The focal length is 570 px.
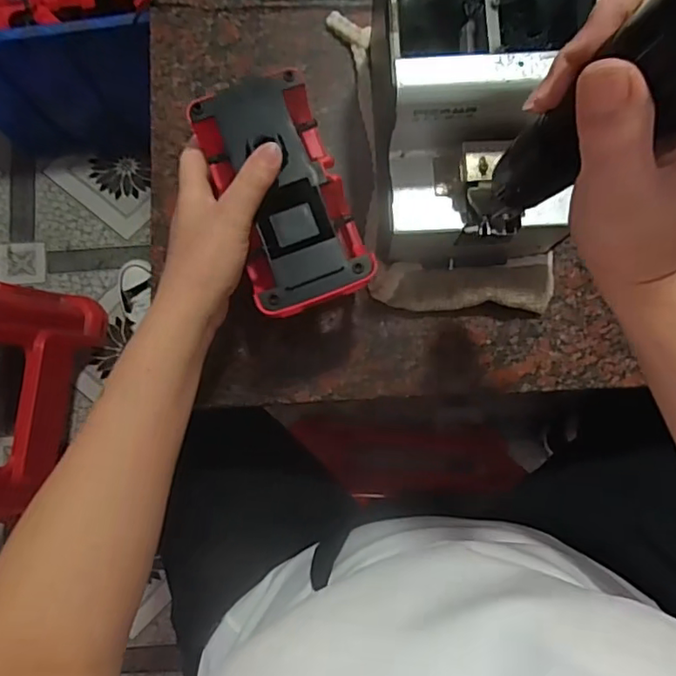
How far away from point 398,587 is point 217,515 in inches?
14.30

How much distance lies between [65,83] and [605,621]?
1099mm

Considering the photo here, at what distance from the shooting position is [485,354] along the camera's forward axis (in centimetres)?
44.3

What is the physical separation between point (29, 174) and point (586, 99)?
4.120 ft

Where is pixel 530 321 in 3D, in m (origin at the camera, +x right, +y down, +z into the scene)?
(0.148, -0.012, 0.442)

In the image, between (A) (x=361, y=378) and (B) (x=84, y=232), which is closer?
(A) (x=361, y=378)

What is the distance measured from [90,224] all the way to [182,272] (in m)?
0.95

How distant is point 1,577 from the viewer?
0.975 feet

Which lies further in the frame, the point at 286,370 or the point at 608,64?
the point at 286,370

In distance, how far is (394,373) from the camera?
440mm

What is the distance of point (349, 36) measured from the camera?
1.539 ft

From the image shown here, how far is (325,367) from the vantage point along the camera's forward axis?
1.449 ft

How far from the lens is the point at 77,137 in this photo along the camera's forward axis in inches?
44.33

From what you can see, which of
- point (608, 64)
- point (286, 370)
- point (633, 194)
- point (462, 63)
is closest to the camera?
point (608, 64)

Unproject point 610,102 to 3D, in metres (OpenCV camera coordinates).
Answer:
(0.079, -0.069, 0.167)

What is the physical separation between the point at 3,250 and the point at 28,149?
0.21 metres

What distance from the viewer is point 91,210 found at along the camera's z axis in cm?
116.7

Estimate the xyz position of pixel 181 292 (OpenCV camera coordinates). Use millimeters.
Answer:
(-92, -27, 337)

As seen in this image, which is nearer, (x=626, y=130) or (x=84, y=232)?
(x=626, y=130)

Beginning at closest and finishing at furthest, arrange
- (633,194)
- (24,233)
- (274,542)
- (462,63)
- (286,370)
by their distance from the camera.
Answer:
(633,194), (462,63), (286,370), (274,542), (24,233)

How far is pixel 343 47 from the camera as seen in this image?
471 millimetres

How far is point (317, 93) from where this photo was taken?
0.47 m

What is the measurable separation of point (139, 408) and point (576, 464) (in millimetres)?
443
